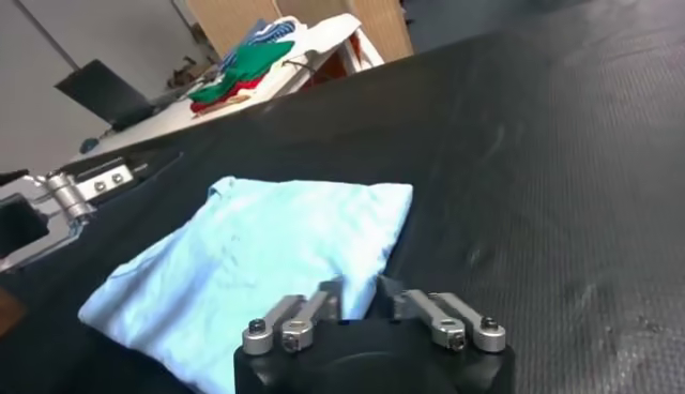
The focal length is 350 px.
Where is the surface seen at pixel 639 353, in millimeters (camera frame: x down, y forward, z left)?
(68, 156, -132)

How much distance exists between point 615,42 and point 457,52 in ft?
0.619

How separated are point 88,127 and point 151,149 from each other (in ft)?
9.334

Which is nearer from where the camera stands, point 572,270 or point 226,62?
point 572,270

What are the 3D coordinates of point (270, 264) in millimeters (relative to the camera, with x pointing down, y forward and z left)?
(46, 262, 55)

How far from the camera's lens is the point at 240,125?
2.298ft

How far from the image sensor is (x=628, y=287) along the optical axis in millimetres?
179

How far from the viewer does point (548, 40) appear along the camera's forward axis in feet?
1.314

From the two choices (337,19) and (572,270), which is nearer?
(572,270)

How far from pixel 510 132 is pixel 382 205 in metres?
0.139

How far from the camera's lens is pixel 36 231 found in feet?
0.614

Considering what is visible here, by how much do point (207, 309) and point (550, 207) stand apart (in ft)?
0.828

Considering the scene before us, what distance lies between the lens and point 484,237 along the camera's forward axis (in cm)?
24.4

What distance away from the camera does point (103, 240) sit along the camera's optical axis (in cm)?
58.0

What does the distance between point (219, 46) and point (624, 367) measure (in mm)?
2552

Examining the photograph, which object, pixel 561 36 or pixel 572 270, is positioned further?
pixel 561 36

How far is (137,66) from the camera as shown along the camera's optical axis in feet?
11.232

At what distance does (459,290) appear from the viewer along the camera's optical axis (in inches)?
8.77

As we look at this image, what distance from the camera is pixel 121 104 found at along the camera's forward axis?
138.1 centimetres

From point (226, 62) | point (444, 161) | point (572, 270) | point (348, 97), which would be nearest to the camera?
point (572, 270)

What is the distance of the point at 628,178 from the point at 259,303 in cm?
26.5

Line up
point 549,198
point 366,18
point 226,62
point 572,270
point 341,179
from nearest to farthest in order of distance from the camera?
point 572,270
point 549,198
point 341,179
point 226,62
point 366,18

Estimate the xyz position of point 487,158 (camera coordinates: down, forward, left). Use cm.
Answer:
(-3.7, 30.2, -12.3)
